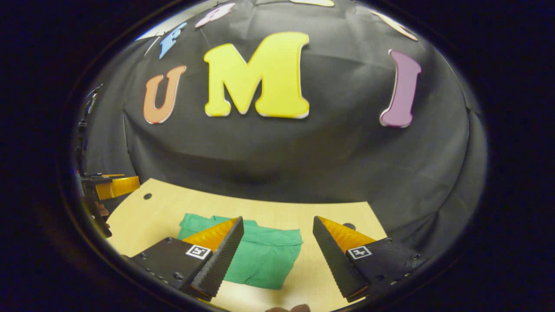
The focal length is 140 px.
[request] what depth is the point at (318, 168) at
(in centimeters)
[reply] Roughly 45.1 cm.
[request] Give me the range from the camera to the point at (261, 223). (in centimeters)
[reply] I'd say 40.8 cm.
[request] From this vantage point, how far off is the table at pixel (173, 203) (centimeters)?
[reply] I'd estimate 42.2 cm.
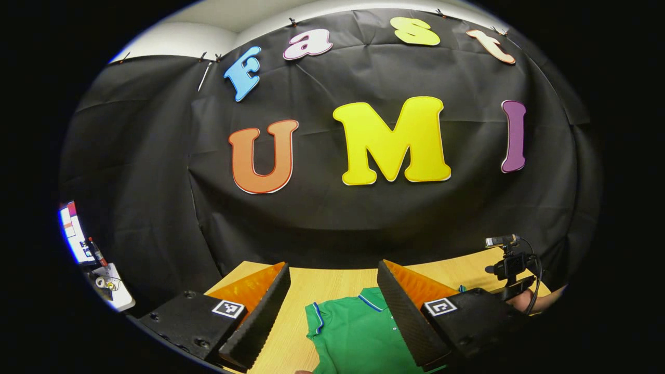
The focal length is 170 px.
[request] what depth is the point at (447, 271) at
(in centimeters)
[reply] Roughly 35.5 cm.
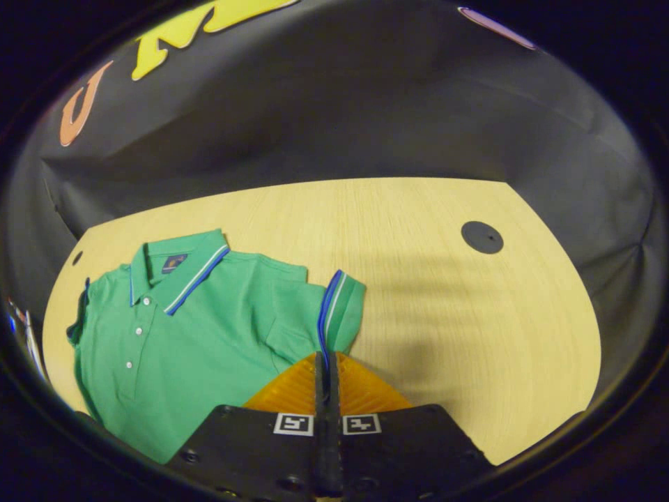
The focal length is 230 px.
[request] what depth is the shirt at pixel (194, 334) at
(in centimeters)
[reply] Roughly 16.5 cm.
